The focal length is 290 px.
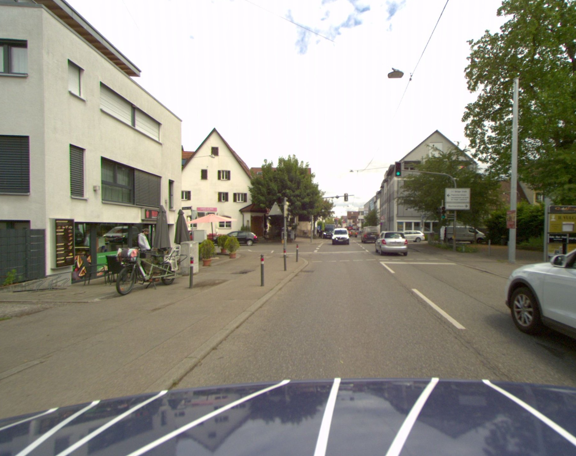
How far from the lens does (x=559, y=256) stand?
10.5 m

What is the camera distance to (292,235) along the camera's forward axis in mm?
34640

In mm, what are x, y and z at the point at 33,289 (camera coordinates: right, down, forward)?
(-6774, 1695, 9285)

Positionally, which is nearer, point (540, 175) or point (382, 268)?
point (382, 268)

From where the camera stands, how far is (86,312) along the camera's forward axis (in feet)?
22.5

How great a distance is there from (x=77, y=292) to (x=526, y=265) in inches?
660

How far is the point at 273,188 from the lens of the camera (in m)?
30.0

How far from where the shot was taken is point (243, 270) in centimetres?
1273

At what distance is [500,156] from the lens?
16.3 meters

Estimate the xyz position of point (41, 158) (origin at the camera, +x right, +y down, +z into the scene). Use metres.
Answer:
(-6.94, -2.00, 9.87)

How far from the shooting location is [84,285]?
38.5ft

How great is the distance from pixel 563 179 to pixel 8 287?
20.8 metres

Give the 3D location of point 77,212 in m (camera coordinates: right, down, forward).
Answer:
(-6.79, -0.48, 11.07)

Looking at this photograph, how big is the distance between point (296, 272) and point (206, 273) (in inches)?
140

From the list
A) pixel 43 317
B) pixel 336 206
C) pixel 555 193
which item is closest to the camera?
pixel 43 317

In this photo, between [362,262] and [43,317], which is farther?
[362,262]

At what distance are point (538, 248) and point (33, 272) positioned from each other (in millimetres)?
23886

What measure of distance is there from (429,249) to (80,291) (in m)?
19.8

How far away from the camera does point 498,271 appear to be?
994 cm

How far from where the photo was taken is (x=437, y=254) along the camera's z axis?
17071mm

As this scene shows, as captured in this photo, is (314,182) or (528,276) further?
(314,182)

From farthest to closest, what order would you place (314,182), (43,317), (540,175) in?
(314,182) → (540,175) → (43,317)

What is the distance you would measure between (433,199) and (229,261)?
1426cm
